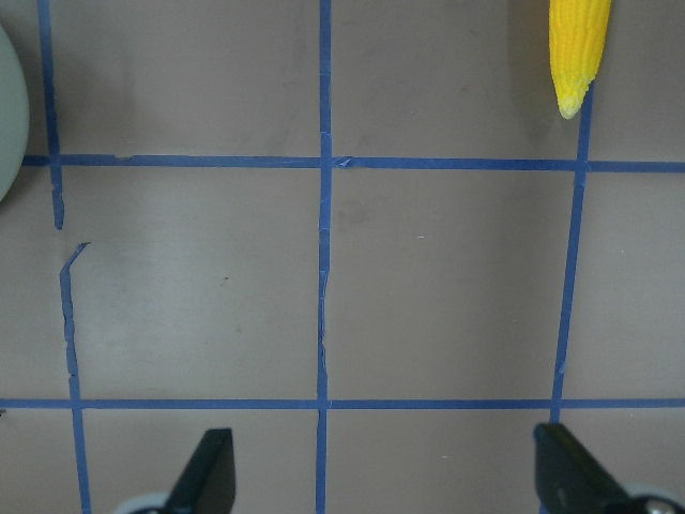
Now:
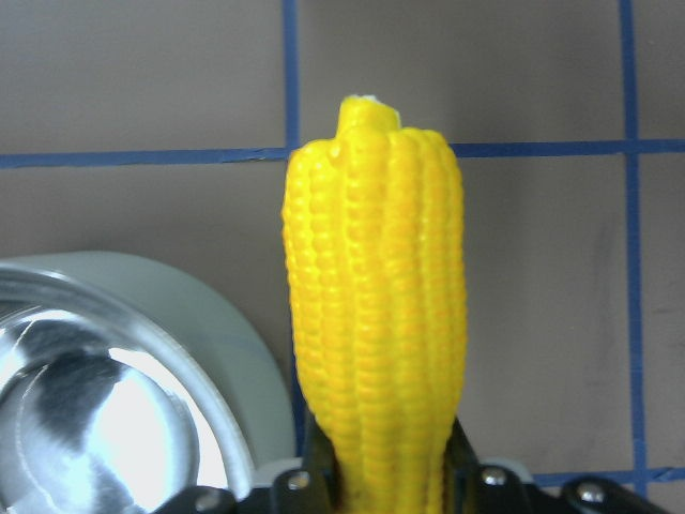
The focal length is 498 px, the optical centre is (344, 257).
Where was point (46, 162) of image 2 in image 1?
out of view
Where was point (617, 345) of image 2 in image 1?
[310, 51]
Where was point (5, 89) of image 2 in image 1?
out of view
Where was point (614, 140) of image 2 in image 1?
out of view
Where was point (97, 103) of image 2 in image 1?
out of view
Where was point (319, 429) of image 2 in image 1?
moved
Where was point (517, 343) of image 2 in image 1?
[227, 45]
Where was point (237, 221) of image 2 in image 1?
out of view
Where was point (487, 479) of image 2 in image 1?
on the gripper
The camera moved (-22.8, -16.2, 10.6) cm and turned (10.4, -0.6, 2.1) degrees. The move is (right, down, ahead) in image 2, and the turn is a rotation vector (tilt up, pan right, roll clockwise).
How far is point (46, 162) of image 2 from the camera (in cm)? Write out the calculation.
Same point in image 1: out of view, so can't triangulate
Depth ≈ 34.7 cm
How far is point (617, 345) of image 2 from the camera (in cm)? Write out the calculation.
Same point in image 1: (310, 51)
Lens distortion: small
Corrected for the turn = (310, 51) rotated by (-10.4, 0.6, -2.1) degrees = (311, 152)
Shift in x = 311 - 617 = -306 px
Pixels from centre = 311 - 344 = -33 px
Depth = (focal length * move right - pixels from centre * move ahead) / shift = (498 * (-22.8) - (-33) * 10.6) / (-306) = (-11354.4 - (-349.8)) / (-306) = -11004.6 / (-306) = 36.0 cm
